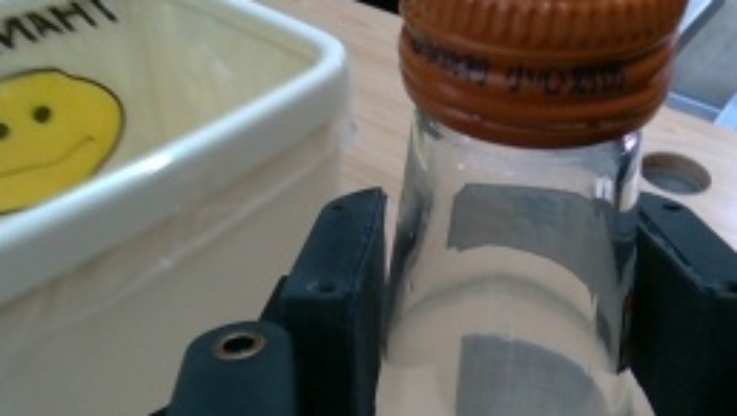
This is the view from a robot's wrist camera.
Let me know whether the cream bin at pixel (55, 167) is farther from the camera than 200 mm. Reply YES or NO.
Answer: YES.
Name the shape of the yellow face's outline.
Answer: Roughly round
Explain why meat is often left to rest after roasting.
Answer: Resting lets the juices settle back through the meat, so less is lost when it is carved.
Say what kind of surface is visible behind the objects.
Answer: It is a light wood-look tabletop with a round hole in it.
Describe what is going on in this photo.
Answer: A black two-jawed gripper is positioned around a clear glass bottle with an orange-brown cap. To the left is a cream-coloured plastic bin with a yellow smiley face and some dark lettering on its inner wall. Both are over a light wood-look surface.
